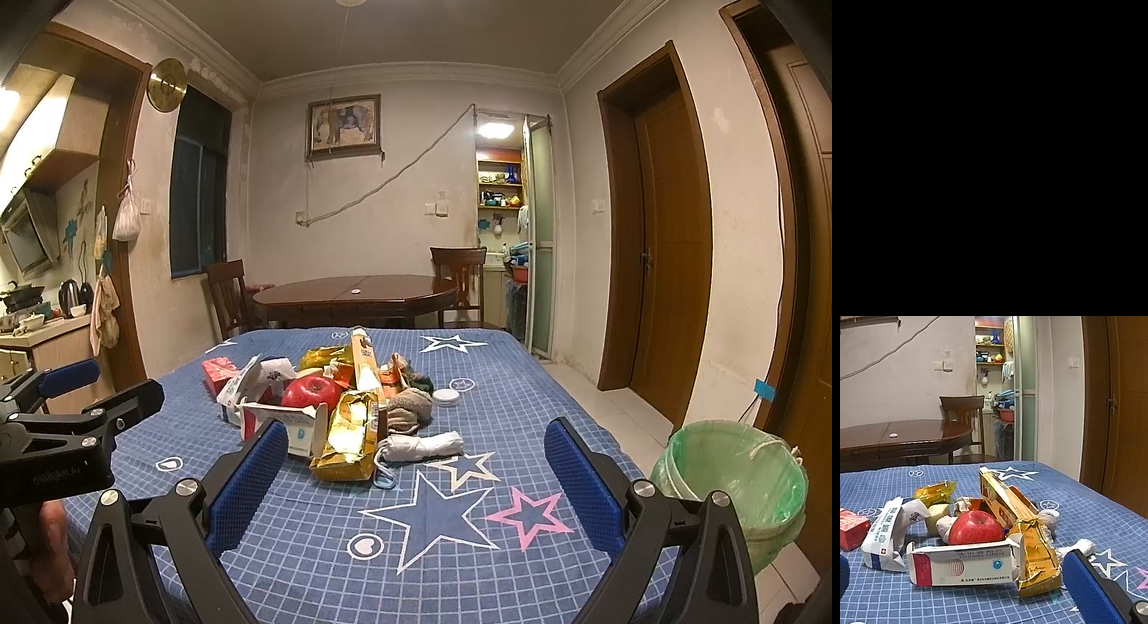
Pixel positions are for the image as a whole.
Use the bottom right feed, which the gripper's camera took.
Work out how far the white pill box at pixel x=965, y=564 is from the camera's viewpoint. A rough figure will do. The white pill box at pixel x=965, y=564 sits about 0.3 m away.
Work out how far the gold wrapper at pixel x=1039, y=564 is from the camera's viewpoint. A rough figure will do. The gold wrapper at pixel x=1039, y=564 sits about 0.3 m away.
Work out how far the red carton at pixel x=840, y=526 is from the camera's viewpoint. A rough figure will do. The red carton at pixel x=840, y=526 sits about 0.4 m away.
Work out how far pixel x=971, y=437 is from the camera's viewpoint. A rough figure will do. Pixel x=971, y=437 sits about 1.6 m away.
